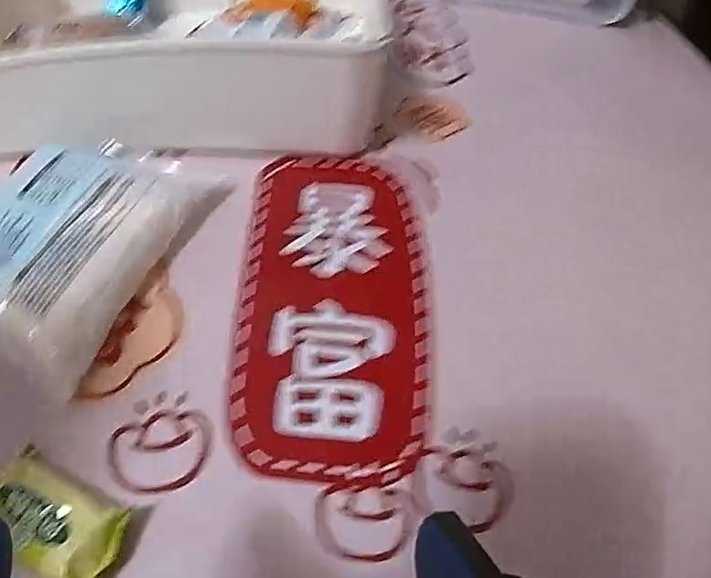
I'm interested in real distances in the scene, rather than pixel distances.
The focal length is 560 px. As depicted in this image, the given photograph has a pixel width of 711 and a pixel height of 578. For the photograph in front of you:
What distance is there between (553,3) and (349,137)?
0.389 m

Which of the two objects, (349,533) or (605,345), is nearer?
(349,533)

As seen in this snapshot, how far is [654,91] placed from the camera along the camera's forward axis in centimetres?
47.4

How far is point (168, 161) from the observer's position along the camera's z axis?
33.1 cm

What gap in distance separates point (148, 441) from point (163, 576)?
5.8 centimetres

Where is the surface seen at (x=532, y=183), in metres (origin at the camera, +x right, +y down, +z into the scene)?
(0.116, -0.069, 0.347)

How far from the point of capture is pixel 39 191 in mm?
270

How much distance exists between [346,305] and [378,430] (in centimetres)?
6.6

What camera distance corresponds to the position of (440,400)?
0.795 ft

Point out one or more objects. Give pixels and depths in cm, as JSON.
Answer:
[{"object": "table", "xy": [624, 281], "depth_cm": 30.3}]

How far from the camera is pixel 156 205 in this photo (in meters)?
0.271

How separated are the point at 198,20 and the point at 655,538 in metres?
0.519

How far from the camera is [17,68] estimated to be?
0.269m

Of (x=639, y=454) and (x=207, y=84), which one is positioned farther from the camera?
(x=207, y=84)

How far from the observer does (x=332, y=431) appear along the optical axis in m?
0.227

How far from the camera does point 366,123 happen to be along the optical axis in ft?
1.060

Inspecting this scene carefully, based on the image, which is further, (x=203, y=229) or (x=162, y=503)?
(x=203, y=229)

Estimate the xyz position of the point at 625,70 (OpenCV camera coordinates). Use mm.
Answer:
(285, -223, 493)
